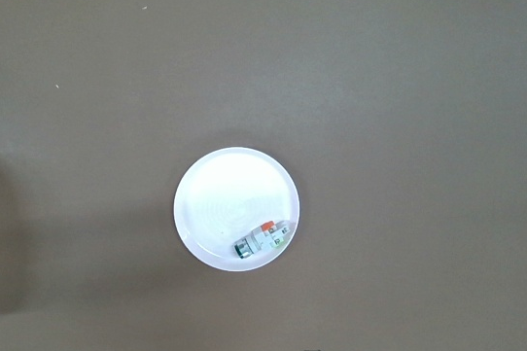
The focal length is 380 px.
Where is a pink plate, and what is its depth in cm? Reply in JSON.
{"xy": [226, 200], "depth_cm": 54.4}
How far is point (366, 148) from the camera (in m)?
0.536
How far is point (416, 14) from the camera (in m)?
0.500
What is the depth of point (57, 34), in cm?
52.4
